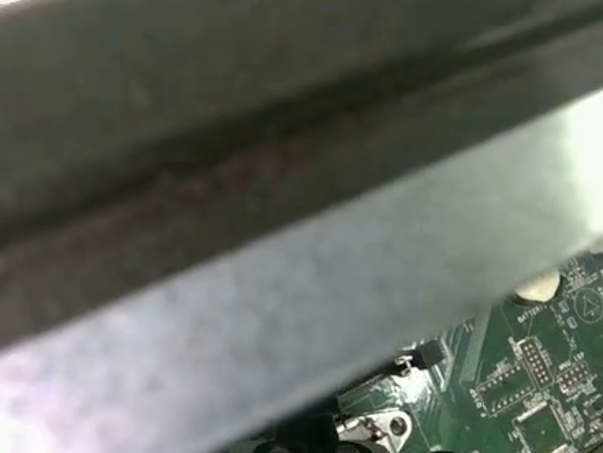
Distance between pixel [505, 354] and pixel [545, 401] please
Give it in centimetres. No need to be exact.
approx. 2 centimeters

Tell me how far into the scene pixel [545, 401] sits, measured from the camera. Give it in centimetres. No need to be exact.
approx. 19 centimeters

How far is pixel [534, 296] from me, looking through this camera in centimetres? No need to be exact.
approx. 19 centimeters

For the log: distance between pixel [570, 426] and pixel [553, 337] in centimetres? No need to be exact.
approx. 3 centimeters

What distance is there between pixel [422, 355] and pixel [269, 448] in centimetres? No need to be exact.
approx. 7 centimeters

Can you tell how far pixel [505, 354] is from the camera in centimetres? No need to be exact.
approx. 19 centimeters

